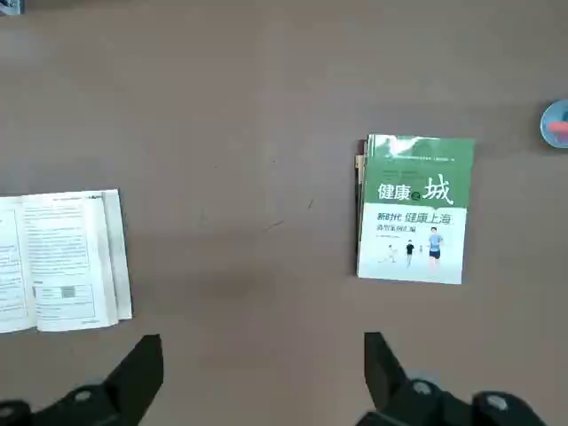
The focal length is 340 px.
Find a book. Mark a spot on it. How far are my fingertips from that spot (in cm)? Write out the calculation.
Where the fingertips would meet: pixel (266, 334), depth ≈ 15.6 cm
Book: pixel (64, 268), depth ≈ 58.6 cm
Ahead = object depth - fingertip depth = 58.6 - 15.6 = 43.0 cm
Right of the fingertips ≈ -37.1 cm
Down from the fingertips ≈ 3.8 cm
Total distance = sqrt(ahead^2 + right^2 + down^2) = sqrt(43.0^2 + (-37.1)^2 + 3.8^2) = 56.9 cm
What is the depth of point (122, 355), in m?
0.638
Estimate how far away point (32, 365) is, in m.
0.643
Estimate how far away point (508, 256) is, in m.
0.610
